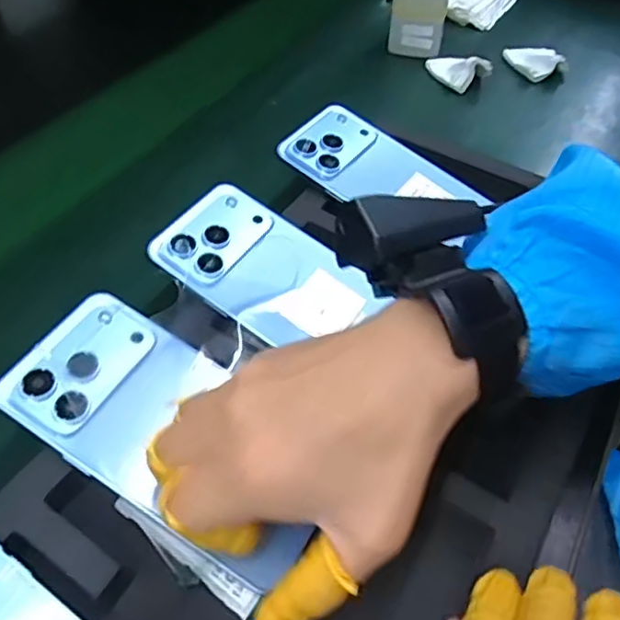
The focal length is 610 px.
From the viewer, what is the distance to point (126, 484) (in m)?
0.295

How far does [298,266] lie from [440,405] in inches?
6.03

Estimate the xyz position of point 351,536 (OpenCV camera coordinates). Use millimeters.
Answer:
(16, 82, 236)

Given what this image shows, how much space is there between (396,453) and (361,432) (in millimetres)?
15

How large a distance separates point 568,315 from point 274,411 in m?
0.126

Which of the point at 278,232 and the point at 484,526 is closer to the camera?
the point at 484,526

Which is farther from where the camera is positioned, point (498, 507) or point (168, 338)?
point (168, 338)

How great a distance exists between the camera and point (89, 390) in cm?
31.1

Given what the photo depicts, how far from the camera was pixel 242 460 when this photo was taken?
23.6 centimetres

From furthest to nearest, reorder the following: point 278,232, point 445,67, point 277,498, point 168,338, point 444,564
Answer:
point 445,67 → point 278,232 → point 168,338 → point 444,564 → point 277,498

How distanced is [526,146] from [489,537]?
31.6 cm

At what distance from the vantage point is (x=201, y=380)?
324 mm

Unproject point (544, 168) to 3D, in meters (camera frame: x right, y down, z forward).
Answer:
(0.178, -0.107, 0.447)

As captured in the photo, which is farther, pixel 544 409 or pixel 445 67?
pixel 445 67

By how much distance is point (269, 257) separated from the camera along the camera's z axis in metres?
0.368

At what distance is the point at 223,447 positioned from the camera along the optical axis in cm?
24.1

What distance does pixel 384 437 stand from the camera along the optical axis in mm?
238

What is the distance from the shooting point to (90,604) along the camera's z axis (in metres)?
0.271

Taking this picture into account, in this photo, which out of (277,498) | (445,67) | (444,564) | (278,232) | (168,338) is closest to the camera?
(277,498)

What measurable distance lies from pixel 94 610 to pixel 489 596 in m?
0.159

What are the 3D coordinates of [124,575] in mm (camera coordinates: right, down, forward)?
(-78, 111, 280)

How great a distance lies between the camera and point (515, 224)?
270mm

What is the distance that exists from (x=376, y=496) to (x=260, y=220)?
0.200 metres
